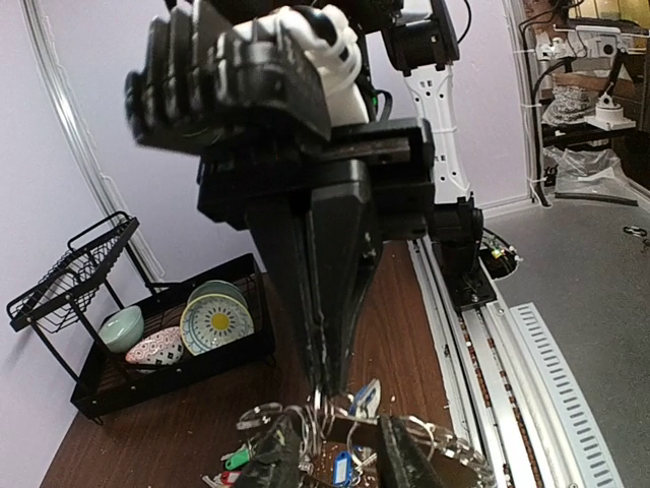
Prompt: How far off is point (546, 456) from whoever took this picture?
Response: I'd say 26.3 centimetres.

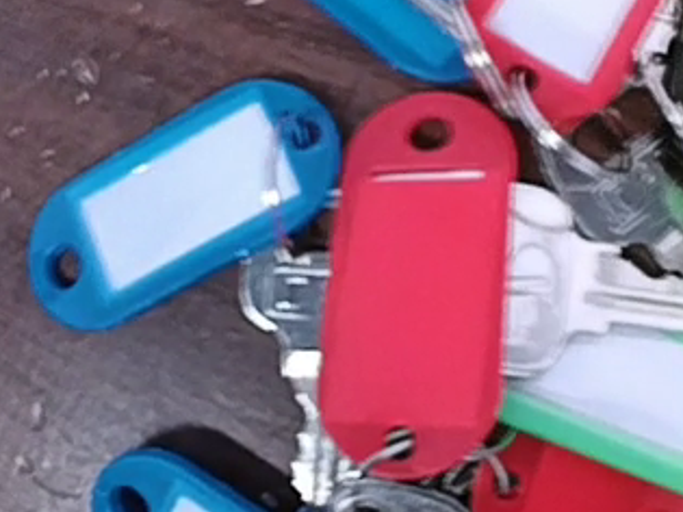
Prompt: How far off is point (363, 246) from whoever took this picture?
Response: I'd say 8.9 centimetres.

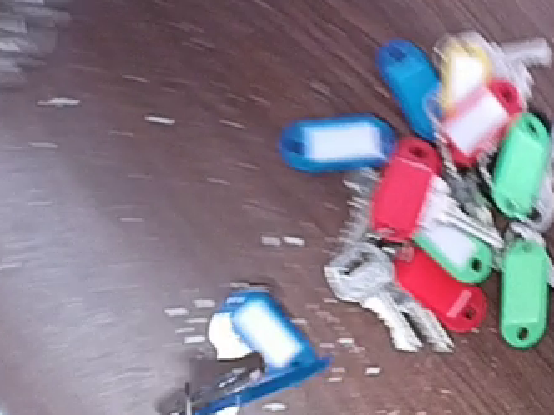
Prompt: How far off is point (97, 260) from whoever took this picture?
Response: I'd say 25.3 centimetres.

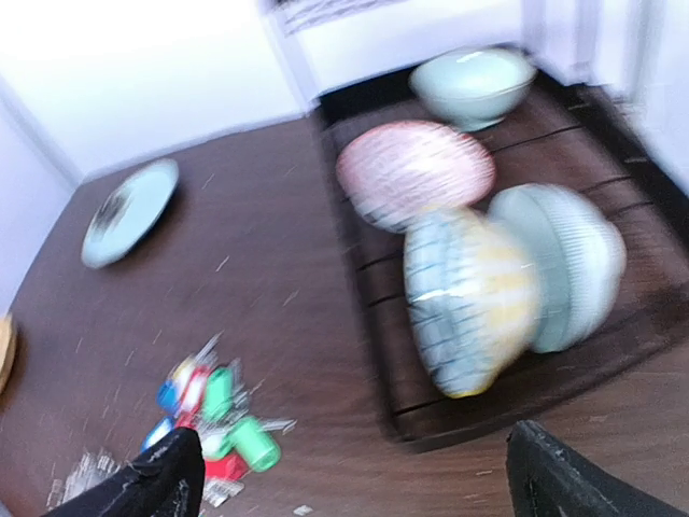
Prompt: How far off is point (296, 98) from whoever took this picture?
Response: I'd say 53.3 centimetres.

